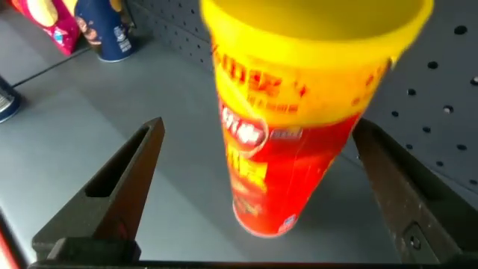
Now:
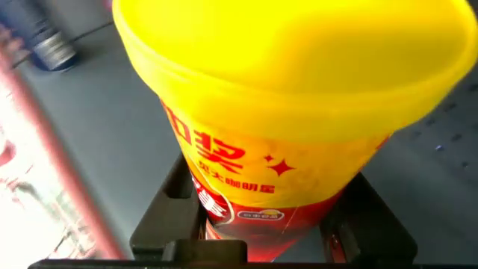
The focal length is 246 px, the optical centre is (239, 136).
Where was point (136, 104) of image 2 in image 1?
[76, 150]
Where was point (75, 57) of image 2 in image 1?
[12, 105]
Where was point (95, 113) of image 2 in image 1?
[31, 164]
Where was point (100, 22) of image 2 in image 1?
[44, 65]
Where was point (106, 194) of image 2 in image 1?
[35, 257]
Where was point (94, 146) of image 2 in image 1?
[27, 201]
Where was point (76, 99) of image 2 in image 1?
[11, 151]
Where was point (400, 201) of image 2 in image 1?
[345, 229]
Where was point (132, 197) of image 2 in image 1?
hidden
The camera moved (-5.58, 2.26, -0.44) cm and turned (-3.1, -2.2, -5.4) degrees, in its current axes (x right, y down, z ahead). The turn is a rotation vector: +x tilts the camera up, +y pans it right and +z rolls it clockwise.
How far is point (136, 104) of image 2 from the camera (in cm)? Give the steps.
Same point in image 1: (76, 150)
Lens distortion: small
With the camera's turn undone = (76, 150) rotated by (3.1, 2.2, 5.4) degrees = (89, 122)
Disparity in x = 89 - 136 = -47 px
Pixels from centre = 89 - 239 = -150 px
Depth = (focal length * move right - pixels from centre * move ahead) / disparity = (246 * (-5.58) - (-150) * (-0.44)) / (-47) = (-1372.68 - 66) / (-47) = -1438.68 / (-47) = 30.6 cm
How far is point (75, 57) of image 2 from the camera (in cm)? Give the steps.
Same point in image 1: (12, 105)
Lens distortion: small
With the camera's turn undone = (12, 105) rotated by (3.1, 2.2, 5.4) degrees = (31, 72)
Disparity in x = 31 - 75 = -44 px
Pixels from centre = 31 - 239 = -208 px
Depth = (focal length * move right - pixels from centre * move ahead) / disparity = (246 * (-5.58) - (-208) * (-0.44)) / (-44) = (-1372.68 - 91.52) / (-44) = -1464.2 / (-44) = 33.3 cm
